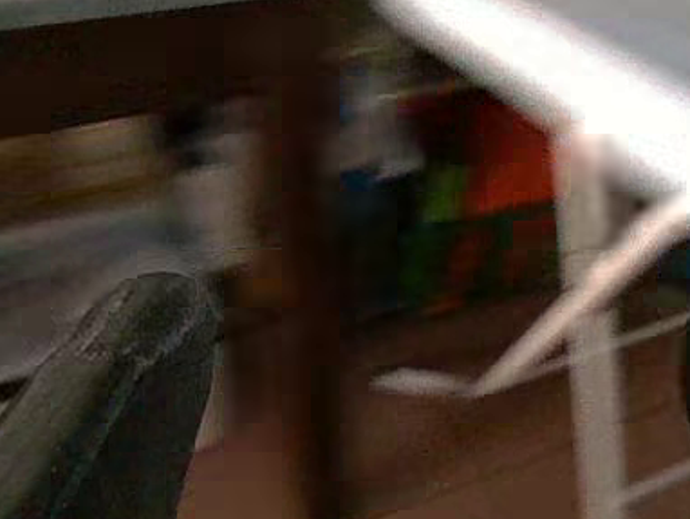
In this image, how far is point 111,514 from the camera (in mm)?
69

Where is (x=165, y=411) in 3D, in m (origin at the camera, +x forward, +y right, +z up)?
(0.082, -0.020, -0.017)

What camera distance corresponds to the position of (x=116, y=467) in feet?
0.23

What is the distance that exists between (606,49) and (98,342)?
0.30 m

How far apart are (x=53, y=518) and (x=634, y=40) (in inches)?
13.07

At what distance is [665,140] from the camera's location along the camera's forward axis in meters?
0.28

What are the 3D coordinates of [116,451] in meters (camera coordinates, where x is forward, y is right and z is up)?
(0.070, -0.021, -0.018)

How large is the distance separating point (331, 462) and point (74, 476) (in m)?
0.82

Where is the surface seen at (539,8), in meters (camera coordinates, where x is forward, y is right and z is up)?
(0.372, 0.100, 0.129)

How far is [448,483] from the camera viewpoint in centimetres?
97.1

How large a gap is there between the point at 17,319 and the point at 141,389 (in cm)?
92.4

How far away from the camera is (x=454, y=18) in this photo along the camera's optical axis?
427 mm

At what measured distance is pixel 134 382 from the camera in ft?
0.24

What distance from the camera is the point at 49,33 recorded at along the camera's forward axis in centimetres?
45.8

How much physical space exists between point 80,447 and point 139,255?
3.081ft

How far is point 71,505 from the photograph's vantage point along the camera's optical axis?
0.205 ft

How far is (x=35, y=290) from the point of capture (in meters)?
0.95
